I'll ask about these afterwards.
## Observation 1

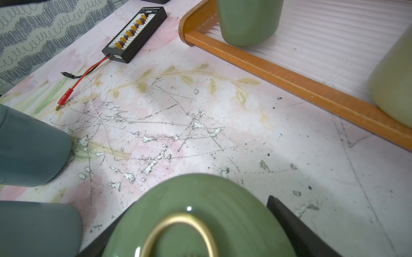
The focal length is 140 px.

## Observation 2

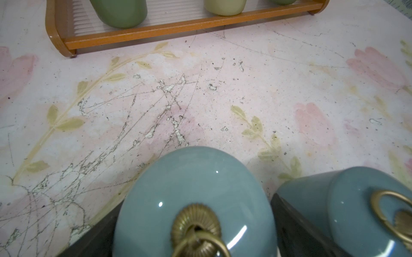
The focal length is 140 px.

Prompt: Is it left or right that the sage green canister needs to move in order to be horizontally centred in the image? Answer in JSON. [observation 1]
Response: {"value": "right"}

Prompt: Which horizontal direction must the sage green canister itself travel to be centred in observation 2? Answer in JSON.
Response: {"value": "right"}

